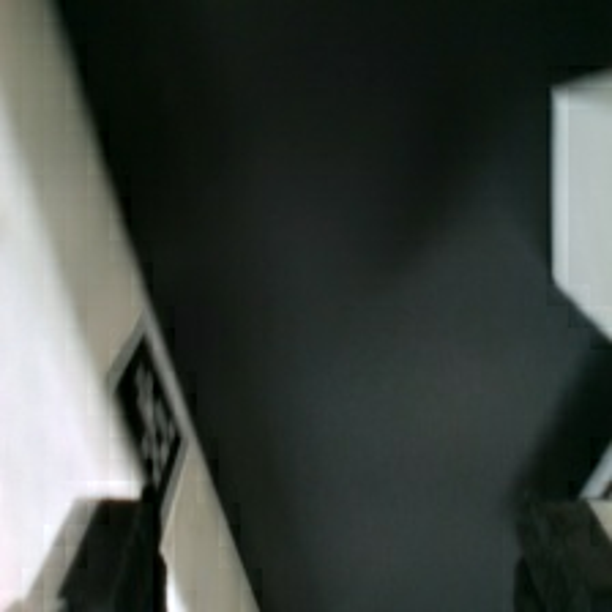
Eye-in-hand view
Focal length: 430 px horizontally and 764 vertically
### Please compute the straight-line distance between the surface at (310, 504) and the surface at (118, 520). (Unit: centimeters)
Approximately 6.9 centimeters

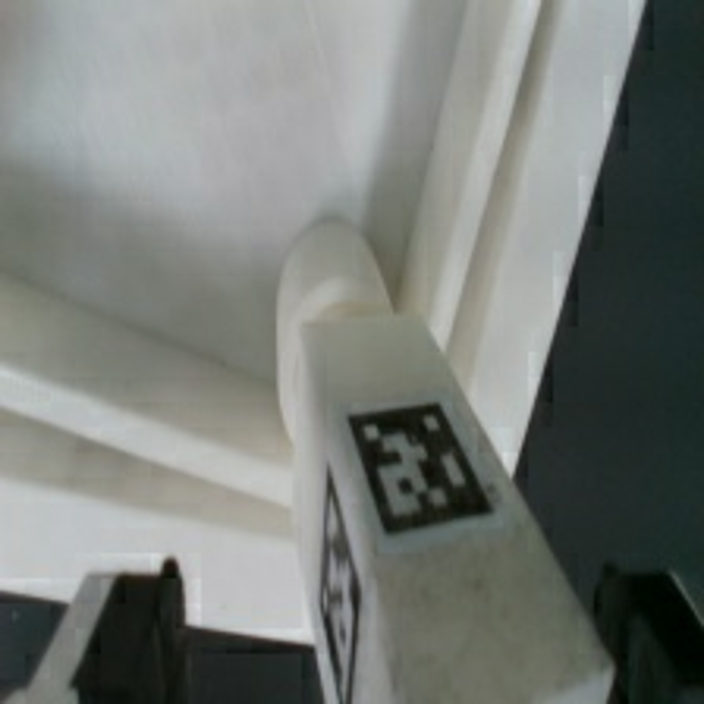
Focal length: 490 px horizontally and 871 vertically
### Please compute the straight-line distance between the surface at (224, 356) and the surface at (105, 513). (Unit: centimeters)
Approximately 4.1 centimeters

